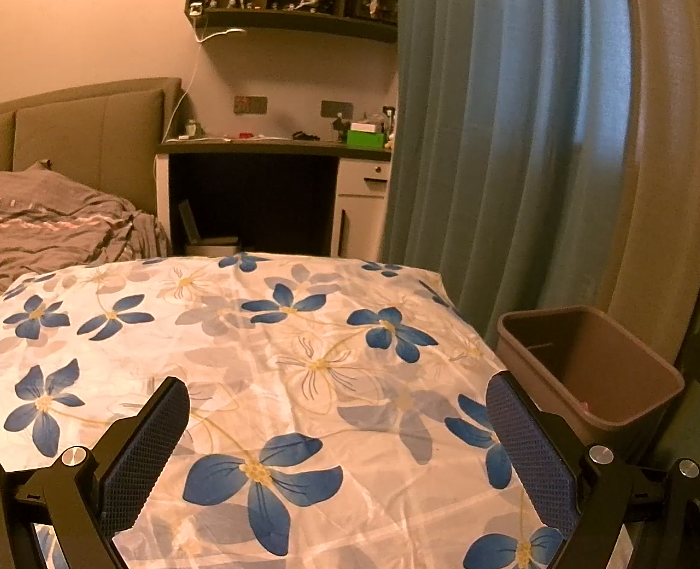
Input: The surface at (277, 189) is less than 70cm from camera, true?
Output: No.
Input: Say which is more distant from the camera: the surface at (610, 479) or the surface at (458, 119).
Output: surface at (458, 119)
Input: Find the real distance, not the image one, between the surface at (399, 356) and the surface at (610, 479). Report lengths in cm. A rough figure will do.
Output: 31
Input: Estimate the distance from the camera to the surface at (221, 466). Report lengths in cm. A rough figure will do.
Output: 21
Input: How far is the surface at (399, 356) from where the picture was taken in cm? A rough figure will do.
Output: 36
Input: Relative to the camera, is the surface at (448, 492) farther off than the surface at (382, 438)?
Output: No.
